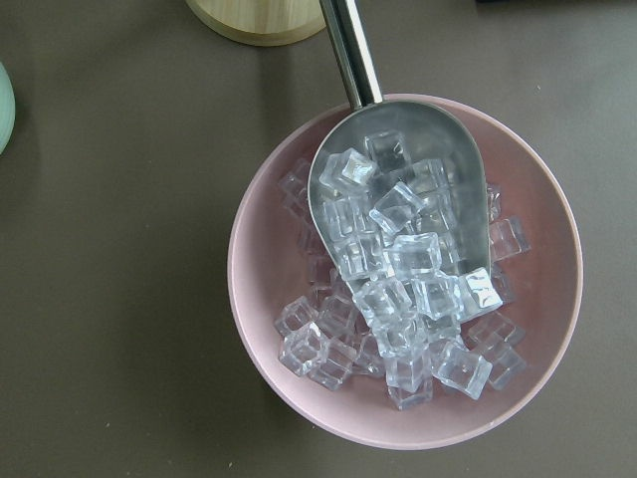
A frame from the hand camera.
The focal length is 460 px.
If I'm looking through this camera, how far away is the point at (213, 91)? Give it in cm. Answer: 37 centimeters
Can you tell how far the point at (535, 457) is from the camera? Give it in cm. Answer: 34 centimeters
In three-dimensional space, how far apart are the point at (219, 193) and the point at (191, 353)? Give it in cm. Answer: 12 centimeters
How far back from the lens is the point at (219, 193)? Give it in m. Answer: 0.36 meters
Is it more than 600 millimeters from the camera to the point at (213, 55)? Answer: No
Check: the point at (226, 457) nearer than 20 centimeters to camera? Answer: No
